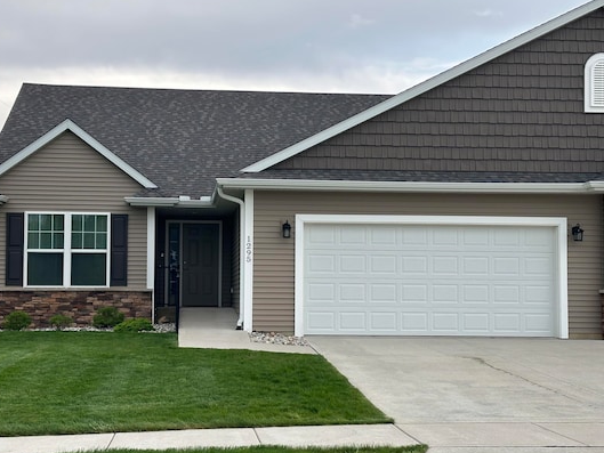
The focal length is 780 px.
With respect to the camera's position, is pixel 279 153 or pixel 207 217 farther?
pixel 207 217

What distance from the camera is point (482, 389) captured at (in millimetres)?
9485

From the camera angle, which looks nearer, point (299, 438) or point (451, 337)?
point (299, 438)

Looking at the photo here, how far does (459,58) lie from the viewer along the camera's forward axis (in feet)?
73.4

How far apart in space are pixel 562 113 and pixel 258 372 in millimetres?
8663

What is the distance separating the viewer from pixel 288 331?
46.7 feet

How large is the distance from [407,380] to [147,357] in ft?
12.4

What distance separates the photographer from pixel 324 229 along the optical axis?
14569 millimetres

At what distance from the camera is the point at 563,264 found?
14.8 metres

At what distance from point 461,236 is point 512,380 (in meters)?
4.96

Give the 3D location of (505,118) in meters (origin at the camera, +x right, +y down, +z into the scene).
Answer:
(3.93, -2.09, 15.25)

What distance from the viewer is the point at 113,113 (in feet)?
68.7

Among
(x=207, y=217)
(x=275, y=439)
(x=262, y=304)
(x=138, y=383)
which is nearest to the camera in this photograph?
(x=275, y=439)

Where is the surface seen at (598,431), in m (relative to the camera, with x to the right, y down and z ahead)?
(2.79, 1.94, 7.39)

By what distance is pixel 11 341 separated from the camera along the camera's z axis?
531 inches

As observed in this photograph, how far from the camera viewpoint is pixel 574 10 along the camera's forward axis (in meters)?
15.3

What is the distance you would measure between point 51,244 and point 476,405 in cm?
1043

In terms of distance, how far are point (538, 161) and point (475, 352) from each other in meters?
4.55

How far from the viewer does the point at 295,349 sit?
490 inches

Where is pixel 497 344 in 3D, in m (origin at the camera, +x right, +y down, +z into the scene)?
(3.41, 2.06, 13.73)

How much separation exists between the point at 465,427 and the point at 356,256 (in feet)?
23.7

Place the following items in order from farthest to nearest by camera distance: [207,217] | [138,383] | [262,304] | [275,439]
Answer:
[207,217] > [262,304] > [138,383] > [275,439]

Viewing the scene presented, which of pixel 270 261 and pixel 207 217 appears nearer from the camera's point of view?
pixel 270 261
